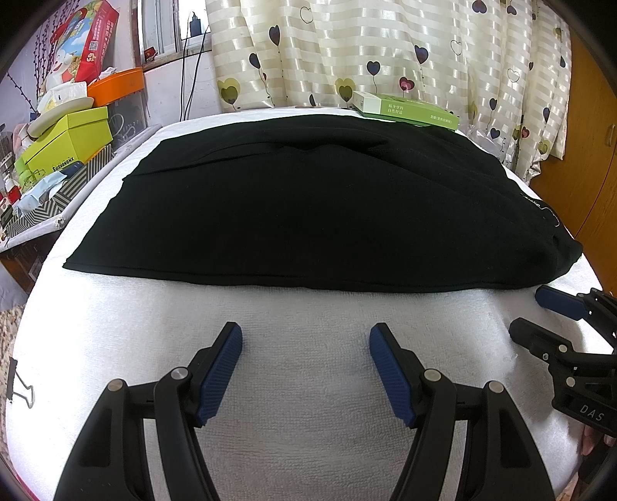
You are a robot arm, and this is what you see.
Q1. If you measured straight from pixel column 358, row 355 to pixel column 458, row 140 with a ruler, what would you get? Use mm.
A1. 434 millimeters

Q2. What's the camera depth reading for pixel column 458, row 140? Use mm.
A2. 326 millimeters

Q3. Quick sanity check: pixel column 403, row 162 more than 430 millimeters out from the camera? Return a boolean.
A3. false

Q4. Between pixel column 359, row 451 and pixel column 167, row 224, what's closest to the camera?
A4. pixel column 359, row 451

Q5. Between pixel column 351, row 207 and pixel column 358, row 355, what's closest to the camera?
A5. pixel column 358, row 355

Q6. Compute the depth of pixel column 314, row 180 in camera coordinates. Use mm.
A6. 205 millimeters

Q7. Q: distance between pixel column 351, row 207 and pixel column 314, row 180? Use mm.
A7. 49 millimeters

